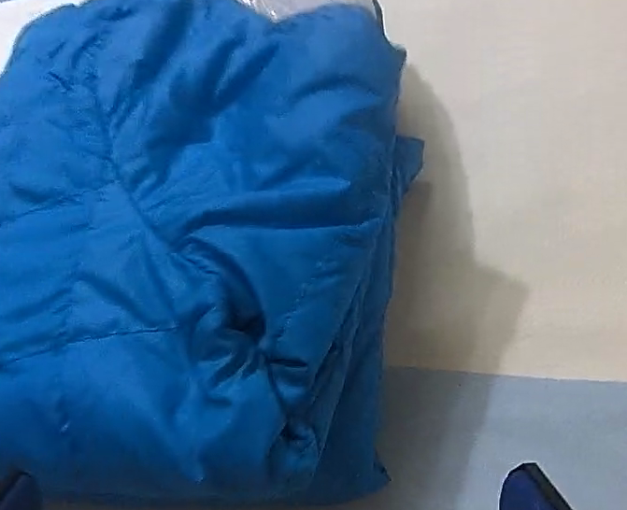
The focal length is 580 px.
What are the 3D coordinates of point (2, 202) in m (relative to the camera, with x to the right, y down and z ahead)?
(-0.135, -0.026, 0.224)

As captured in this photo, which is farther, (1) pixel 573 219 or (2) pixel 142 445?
(1) pixel 573 219

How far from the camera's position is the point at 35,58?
10.71 inches

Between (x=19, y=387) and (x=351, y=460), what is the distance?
12.2cm

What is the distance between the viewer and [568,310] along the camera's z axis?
0.233 metres

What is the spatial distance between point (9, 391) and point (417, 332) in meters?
0.166

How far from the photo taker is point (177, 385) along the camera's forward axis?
166 millimetres

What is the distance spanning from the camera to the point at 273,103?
203 millimetres

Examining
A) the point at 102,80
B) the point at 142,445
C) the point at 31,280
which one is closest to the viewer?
the point at 142,445

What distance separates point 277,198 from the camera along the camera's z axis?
18.0 cm

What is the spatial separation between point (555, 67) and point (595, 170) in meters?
0.077

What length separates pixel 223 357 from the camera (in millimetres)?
166

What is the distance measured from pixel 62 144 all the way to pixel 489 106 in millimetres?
218

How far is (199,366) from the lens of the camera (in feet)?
0.546

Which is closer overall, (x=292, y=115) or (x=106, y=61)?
(x=292, y=115)

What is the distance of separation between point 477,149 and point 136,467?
0.720 ft

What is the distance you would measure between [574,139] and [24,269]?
268 mm

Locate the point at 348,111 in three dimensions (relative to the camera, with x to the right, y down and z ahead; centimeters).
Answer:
(1.2, -5.0, 19.4)

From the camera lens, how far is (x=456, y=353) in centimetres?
23.4

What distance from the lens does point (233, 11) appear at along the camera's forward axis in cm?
24.3

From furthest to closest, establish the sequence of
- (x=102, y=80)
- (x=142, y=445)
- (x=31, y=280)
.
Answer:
(x=102, y=80) > (x=31, y=280) > (x=142, y=445)

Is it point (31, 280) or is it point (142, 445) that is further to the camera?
point (31, 280)

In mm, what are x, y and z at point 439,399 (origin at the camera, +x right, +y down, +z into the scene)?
(52, 58, 226)
